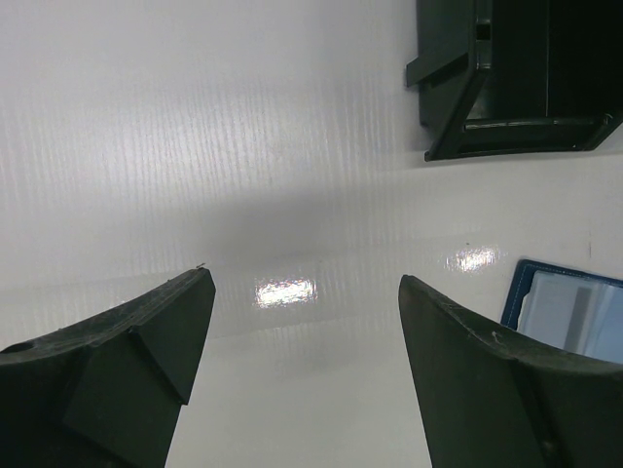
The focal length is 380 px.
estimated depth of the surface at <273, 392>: 26.2cm
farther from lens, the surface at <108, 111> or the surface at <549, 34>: The surface at <549, 34>
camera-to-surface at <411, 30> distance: 24.8cm
